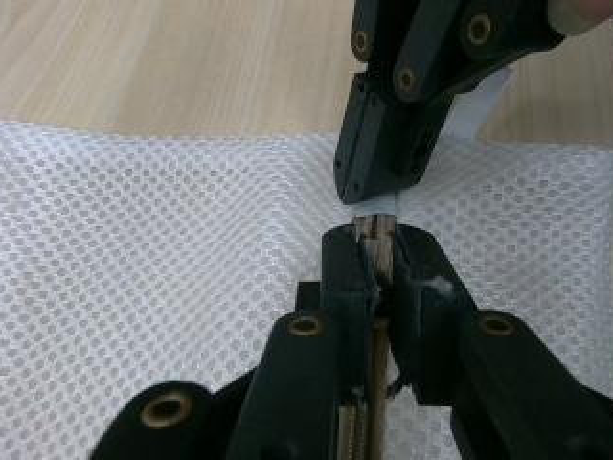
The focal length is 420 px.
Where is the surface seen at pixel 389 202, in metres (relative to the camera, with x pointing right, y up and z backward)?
(0.027, 0.009, -0.132)

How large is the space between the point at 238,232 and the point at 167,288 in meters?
0.028

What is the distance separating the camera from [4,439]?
12.3cm

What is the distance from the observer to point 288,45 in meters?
0.178

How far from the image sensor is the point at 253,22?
0.186m

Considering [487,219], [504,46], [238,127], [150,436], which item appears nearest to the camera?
[150,436]

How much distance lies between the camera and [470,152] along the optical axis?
0.426 feet

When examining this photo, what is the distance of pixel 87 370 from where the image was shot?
129mm

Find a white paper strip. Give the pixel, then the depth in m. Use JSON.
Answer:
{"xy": [474, 104], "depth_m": 0.133}

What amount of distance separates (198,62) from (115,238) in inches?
3.26

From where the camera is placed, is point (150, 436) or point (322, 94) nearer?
point (150, 436)

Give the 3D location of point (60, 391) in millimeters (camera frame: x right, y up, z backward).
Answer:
(-72, -47, -127)

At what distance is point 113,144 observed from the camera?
0.520 ft

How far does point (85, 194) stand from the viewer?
153 millimetres

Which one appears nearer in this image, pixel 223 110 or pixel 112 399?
pixel 112 399

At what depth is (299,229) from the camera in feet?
0.441

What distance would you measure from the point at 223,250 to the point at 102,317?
0.042 m

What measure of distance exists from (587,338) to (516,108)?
86 mm
